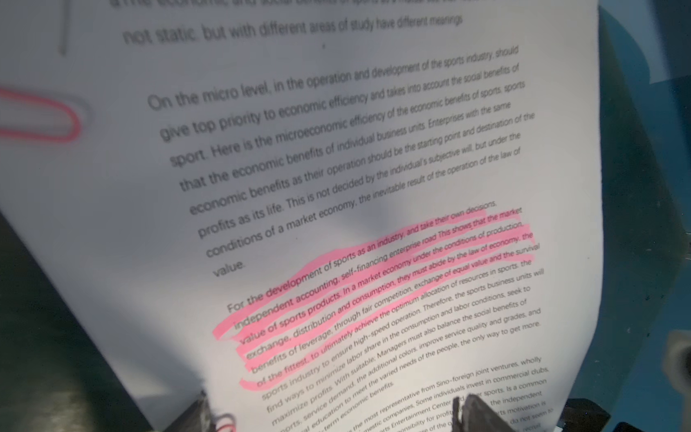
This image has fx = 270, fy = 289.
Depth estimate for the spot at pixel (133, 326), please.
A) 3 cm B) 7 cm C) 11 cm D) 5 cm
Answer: B
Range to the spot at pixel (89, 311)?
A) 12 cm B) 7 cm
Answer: B
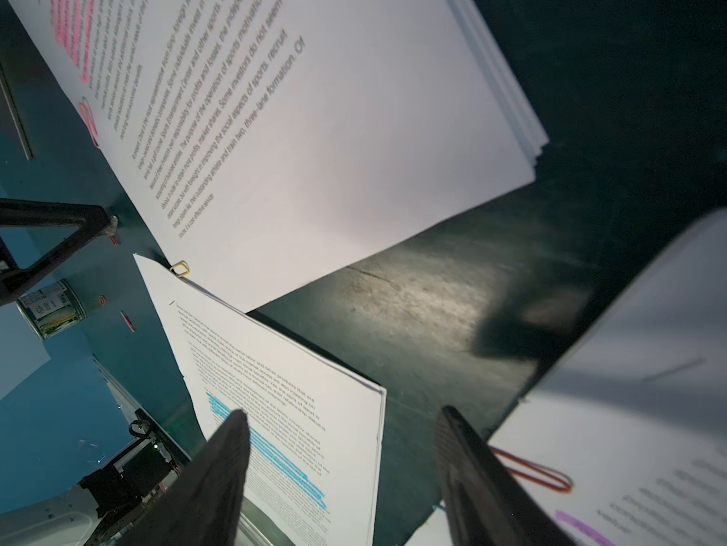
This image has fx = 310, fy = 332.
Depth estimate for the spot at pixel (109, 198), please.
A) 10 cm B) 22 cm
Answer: B
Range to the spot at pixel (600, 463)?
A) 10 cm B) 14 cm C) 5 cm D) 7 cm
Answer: A
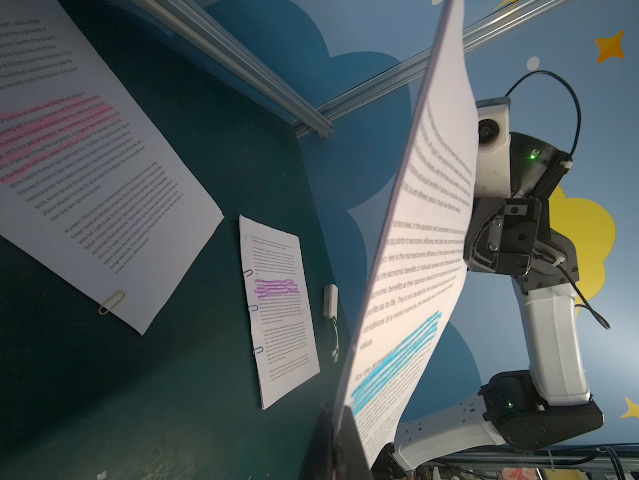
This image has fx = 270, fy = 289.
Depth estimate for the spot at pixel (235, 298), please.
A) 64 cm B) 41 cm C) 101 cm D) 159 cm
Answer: B
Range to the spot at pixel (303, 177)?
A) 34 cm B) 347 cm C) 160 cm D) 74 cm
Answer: D
